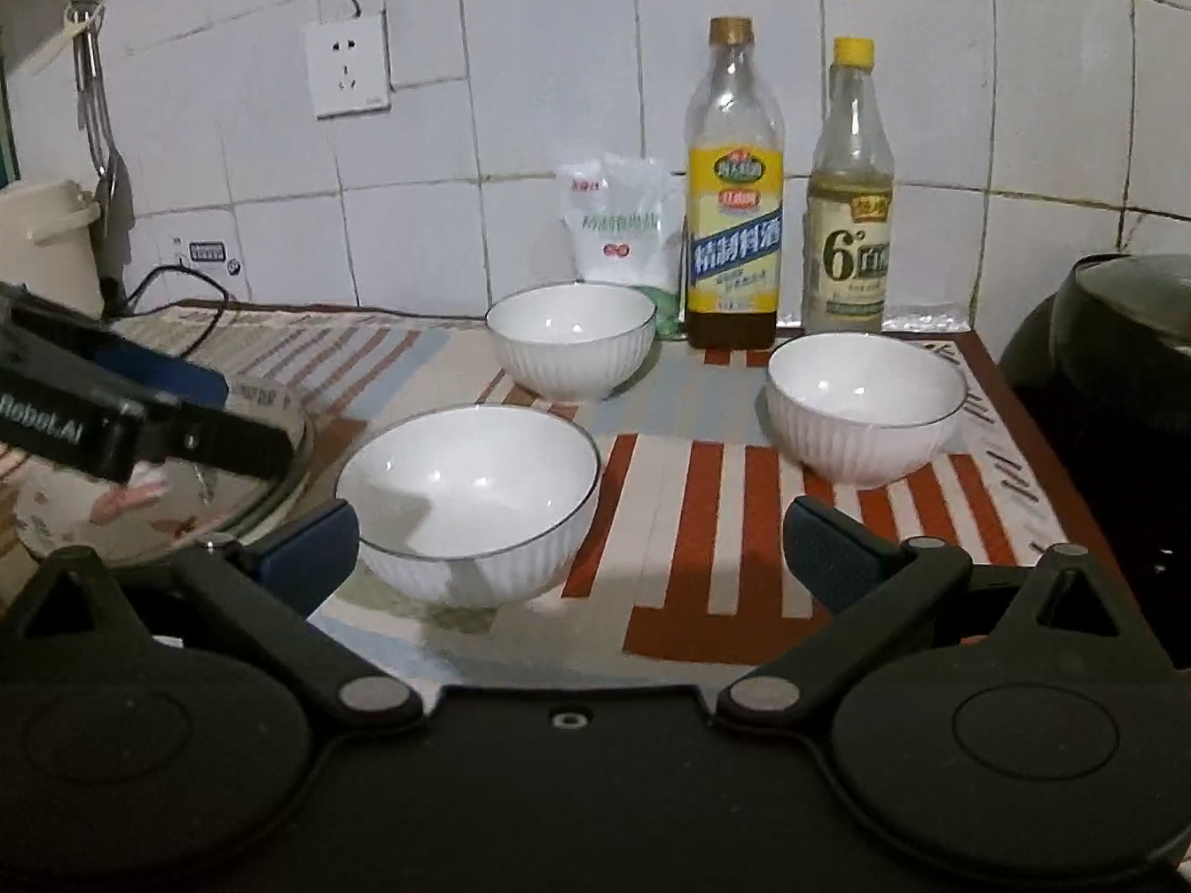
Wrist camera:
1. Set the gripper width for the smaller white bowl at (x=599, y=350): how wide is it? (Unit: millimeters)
103 mm or so.
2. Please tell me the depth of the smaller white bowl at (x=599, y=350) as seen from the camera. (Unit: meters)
The depth is 0.410 m.
